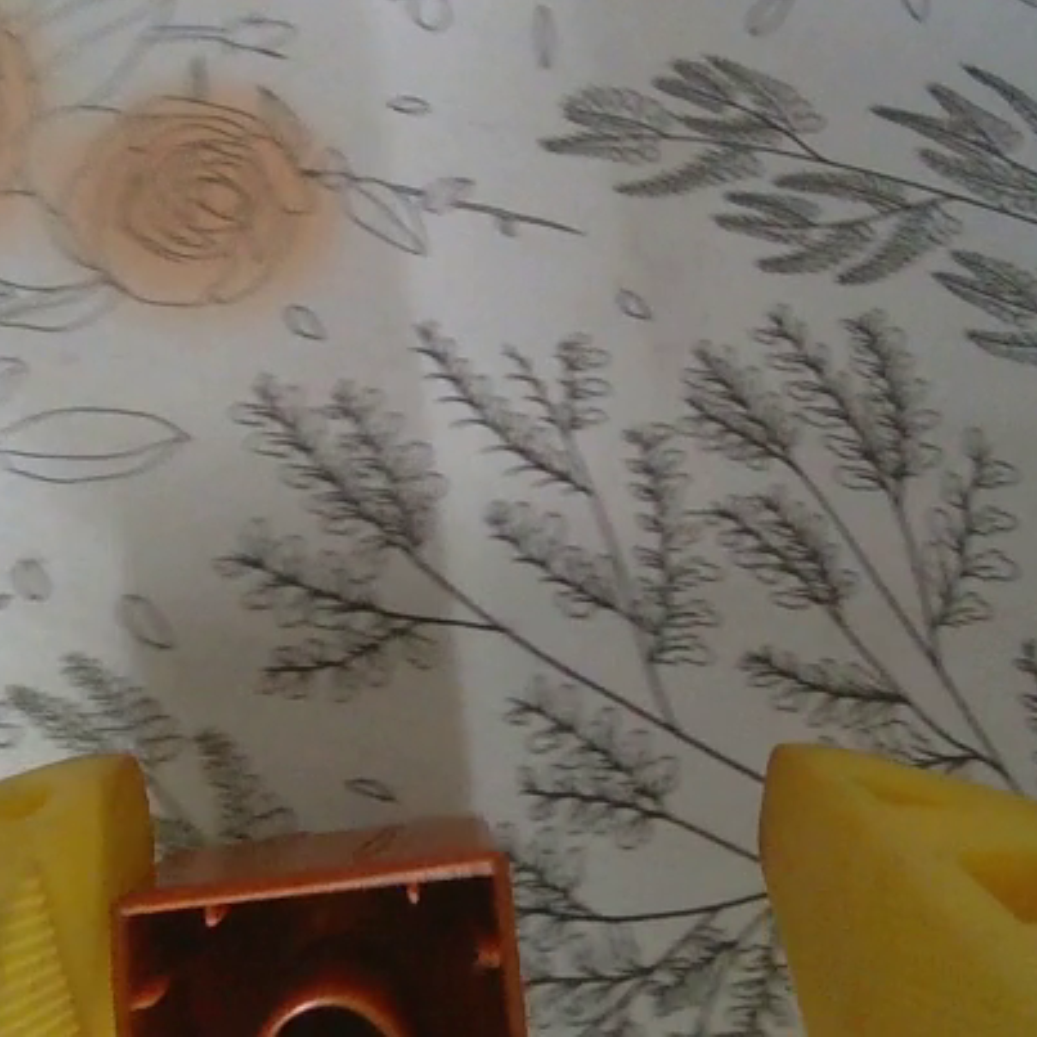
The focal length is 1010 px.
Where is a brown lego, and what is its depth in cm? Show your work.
Location: (353, 932)
Edge pixels: (117, 927), (513, 927)
Apparent span = 513 - 117 = 396 px
Actual span ~ 3.2 cm
Distance = focal length * actual span / apparent span = 1010 * 3.2 / 396 = 8.2 cm
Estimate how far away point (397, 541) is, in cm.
10.9
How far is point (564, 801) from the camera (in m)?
0.103
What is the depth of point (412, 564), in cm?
10.8
